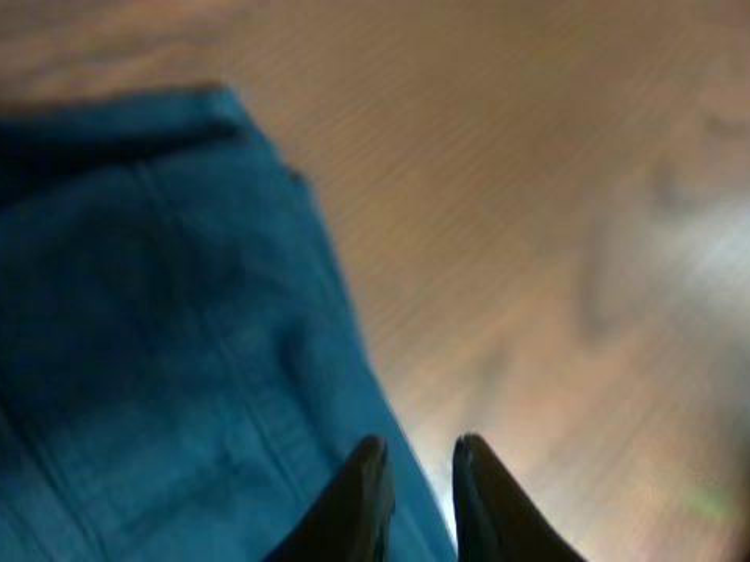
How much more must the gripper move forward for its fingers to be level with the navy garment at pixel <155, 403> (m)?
Looks like 0.067 meters.

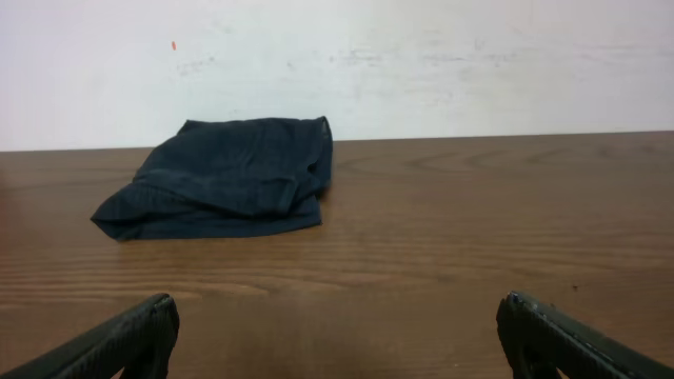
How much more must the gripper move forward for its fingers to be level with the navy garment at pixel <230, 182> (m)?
Looks like 0.276 meters.

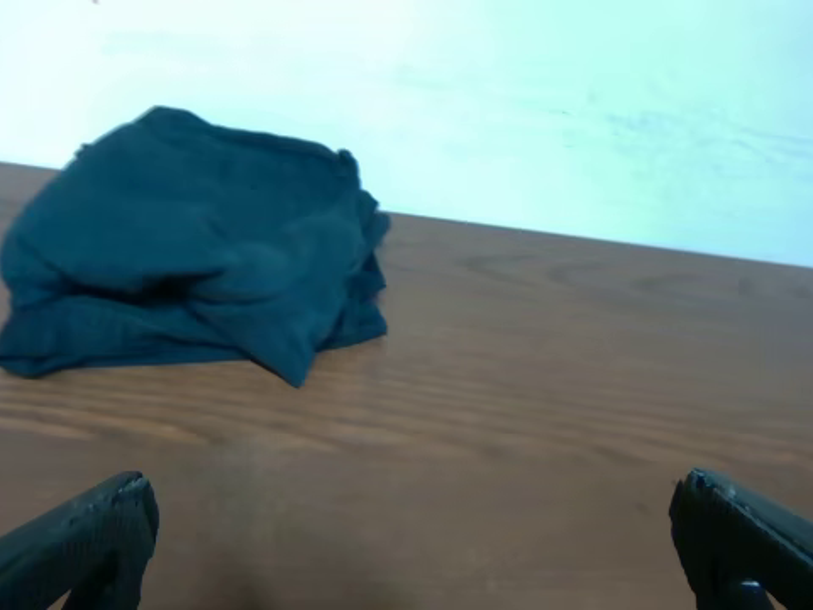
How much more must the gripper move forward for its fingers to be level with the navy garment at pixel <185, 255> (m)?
Looks like 0.242 meters.

